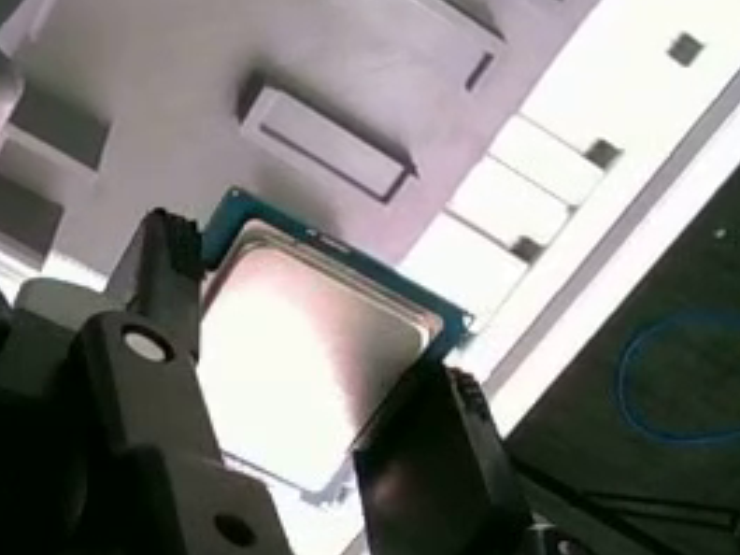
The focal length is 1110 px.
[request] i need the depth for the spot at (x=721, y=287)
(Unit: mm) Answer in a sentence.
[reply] The estimated depth of the spot at (x=721, y=287) from the camera is 1394 mm.
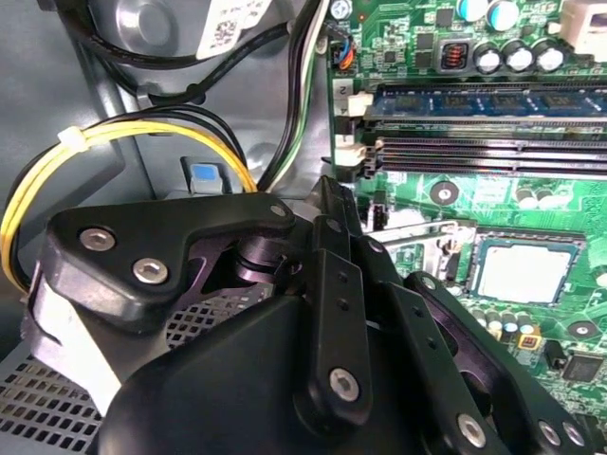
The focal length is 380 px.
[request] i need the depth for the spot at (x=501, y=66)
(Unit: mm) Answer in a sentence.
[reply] The estimated depth of the spot at (x=501, y=66) from the camera is 126 mm.
